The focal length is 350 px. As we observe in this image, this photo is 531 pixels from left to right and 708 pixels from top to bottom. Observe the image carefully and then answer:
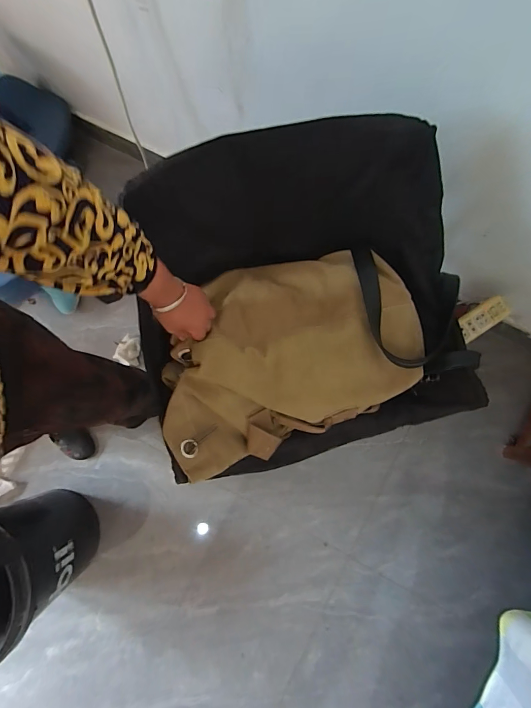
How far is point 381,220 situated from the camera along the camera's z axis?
0.603 metres

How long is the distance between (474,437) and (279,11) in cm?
110.3

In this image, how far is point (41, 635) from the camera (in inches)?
40.44

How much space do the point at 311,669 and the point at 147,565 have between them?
1.810 feet

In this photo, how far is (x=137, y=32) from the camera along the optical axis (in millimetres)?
705

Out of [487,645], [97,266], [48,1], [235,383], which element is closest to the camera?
[97,266]

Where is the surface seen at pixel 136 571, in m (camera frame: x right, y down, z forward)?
(-0.385, 0.647, 1.052)

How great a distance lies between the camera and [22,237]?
0.257 meters

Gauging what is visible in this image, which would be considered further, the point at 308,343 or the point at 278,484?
the point at 278,484

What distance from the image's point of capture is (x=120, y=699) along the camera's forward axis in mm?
1000

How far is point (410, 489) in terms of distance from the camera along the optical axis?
41.52 inches

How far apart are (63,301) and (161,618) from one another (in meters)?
0.998

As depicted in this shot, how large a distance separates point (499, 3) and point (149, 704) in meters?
1.678

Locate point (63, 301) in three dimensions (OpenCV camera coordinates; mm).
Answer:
(-636, -164, 1112)

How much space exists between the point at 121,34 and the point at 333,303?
2.364ft

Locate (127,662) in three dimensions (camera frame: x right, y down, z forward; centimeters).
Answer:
(-39.4, 88.2, 100.9)

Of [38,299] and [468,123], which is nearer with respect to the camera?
[468,123]

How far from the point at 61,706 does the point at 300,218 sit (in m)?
1.451

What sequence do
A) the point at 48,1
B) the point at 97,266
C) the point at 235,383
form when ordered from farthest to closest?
the point at 48,1
the point at 235,383
the point at 97,266

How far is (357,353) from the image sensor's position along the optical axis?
0.603 meters

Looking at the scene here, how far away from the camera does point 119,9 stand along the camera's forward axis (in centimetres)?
67.7

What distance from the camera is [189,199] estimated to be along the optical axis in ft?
1.737
